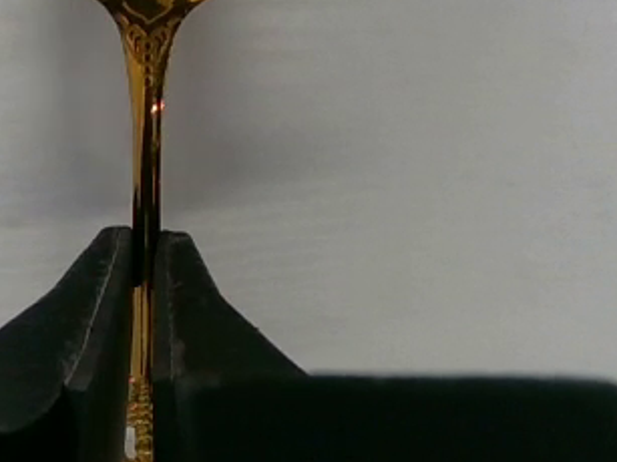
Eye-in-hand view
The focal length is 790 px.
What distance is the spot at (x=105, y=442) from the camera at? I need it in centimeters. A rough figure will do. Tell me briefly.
The spot at (x=105, y=442) appears at a camera distance of 10 cm.
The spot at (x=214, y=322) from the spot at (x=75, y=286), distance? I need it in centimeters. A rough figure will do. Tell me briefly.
The distance of the spot at (x=214, y=322) from the spot at (x=75, y=286) is about 2 cm.
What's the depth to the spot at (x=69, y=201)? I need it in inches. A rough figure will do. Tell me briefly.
The spot at (x=69, y=201) is at a depth of 6 in.
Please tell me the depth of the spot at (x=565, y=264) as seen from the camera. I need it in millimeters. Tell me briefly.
The spot at (x=565, y=264) has a depth from the camera of 191 mm.
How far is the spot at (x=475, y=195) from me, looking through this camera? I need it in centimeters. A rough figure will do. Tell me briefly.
The estimated depth of the spot at (x=475, y=195) from the camera is 17 cm.
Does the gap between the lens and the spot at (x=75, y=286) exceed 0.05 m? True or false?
True.
